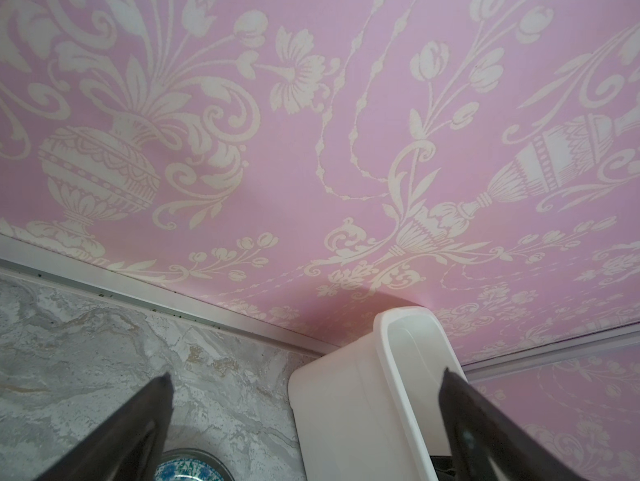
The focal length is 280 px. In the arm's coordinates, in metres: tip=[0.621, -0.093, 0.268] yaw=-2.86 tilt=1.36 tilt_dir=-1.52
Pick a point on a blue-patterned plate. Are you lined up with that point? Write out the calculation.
Blue-patterned plate: pixel (185, 464)
Going straight down, the gripper lands at: (69, 474)
Error right in the picture ≈ 0.088 m
Error up in the picture ≈ 0.011 m
Picture right, in the arm's axes = (cos(yaw), sin(yaw)) = (cos(-2.86), sin(-2.86)) = (-0.961, -0.278)
Picture up, in the arm's axes = (-sin(yaw), cos(yaw)) = (0.278, -0.961)
Move = error right × picture right + error up × picture up = 0.088 × (-0.961, -0.278) + 0.011 × (0.278, -0.961) = (-0.082, -0.035) m
New position = tip + move = (0.621, -0.093) + (-0.082, -0.035) = (0.539, -0.128) m
Length of the move = √((-0.082)² + (-0.035)²) = 0.089 m
Lined up (within 0.02 m)? 0.089 ≥ 0.02, so no
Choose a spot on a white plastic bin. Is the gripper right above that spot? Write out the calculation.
White plastic bin: pixel (362, 396)
Going straight down, the gripper lands at: (69, 474)
Error right in the picture ≈ 0.215 m
Error up in the picture ≈ 0.067 m
Picture right, in the arm's axes = (cos(yaw), sin(yaw)) = (cos(-2.86), sin(-2.86)) = (-0.961, -0.278)
Picture up, in the arm's axes = (-sin(yaw), cos(yaw)) = (0.278, -0.961)
Move = error right × picture right + error up × picture up = 0.215 × (-0.961, -0.278) + 0.067 × (0.278, -0.961) = (-0.188, -0.124) m
New position = tip + move = (0.621, -0.093) + (-0.188, -0.124) = (0.433, -0.217) m
Length of the move = √((-0.188)² + (-0.124)²) = 0.225 m
Lined up (within 0.02 m)? 0.225 ≥ 0.02, so no
